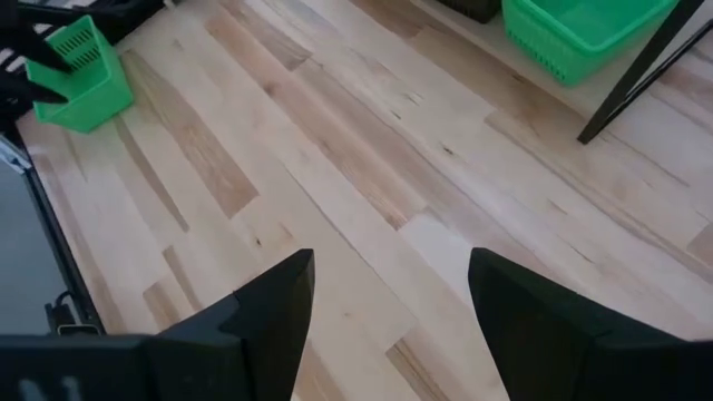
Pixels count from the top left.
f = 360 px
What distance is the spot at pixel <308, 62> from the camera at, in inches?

approx. 19.3 inches

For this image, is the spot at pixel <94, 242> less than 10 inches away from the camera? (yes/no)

no

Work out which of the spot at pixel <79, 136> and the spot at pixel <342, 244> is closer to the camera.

the spot at pixel <342, 244>

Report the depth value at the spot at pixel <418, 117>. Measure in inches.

approx. 16.6 inches

